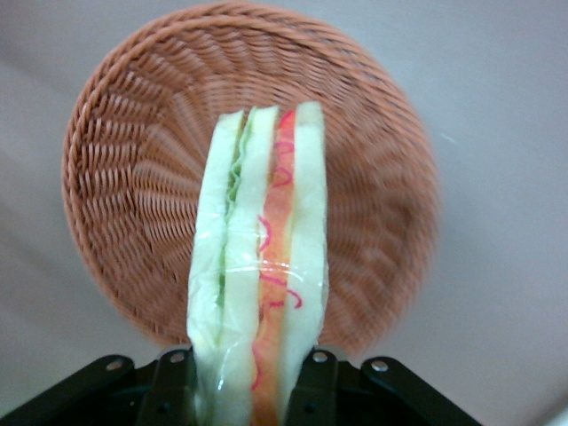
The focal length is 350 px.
distance from camera to the spot at pixel (469, 122) (m)	0.266
direct distance the basket near (134, 177)–the spot at pixel (2, 170) (m)	0.154
farther one between the spot at pixel (255, 179) and the basket near (134, 177)	basket near (134, 177)
